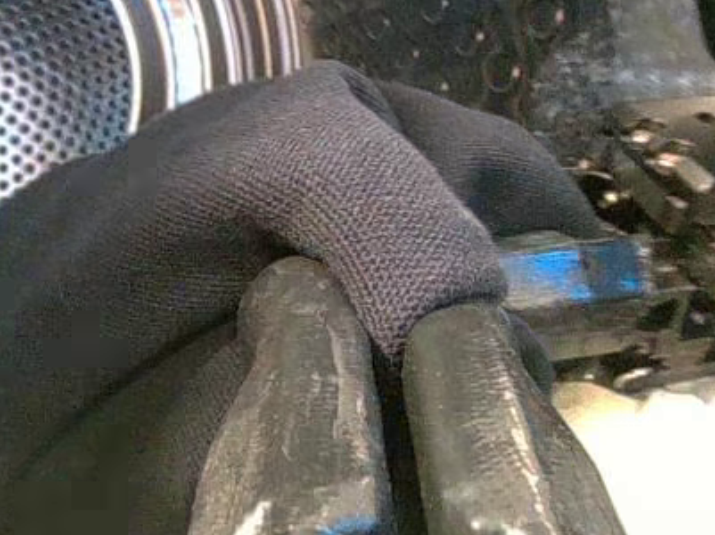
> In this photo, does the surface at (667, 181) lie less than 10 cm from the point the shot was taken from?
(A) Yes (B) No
(B) No
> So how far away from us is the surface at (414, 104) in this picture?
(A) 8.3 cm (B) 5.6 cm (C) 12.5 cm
(C) 12.5 cm
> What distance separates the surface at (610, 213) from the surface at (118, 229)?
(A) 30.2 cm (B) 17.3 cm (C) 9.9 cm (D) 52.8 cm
(C) 9.9 cm
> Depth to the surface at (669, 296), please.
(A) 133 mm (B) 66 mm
(A) 133 mm
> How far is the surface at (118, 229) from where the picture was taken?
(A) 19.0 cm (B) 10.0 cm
(B) 10.0 cm
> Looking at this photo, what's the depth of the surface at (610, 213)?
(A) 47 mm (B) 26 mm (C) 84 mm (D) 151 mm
(D) 151 mm
